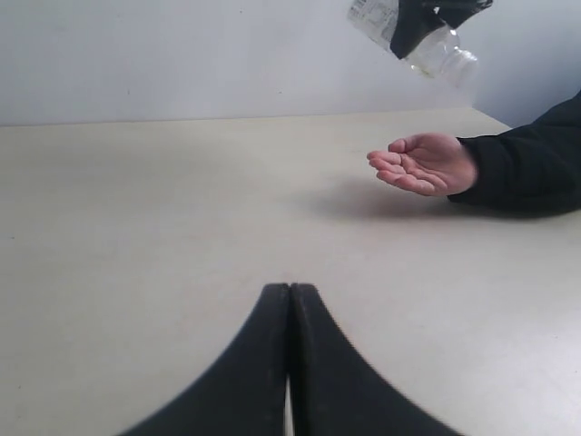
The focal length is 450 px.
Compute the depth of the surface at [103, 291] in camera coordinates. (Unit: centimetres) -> 37.3 cm
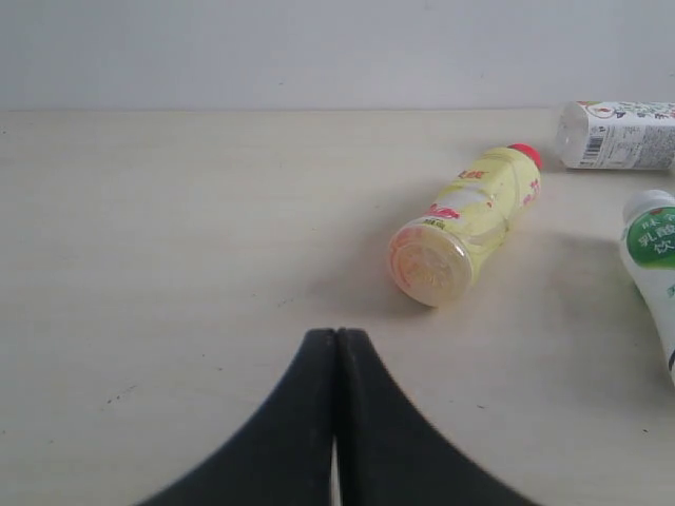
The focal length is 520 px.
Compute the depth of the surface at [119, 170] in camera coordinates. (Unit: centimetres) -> 52.7 cm
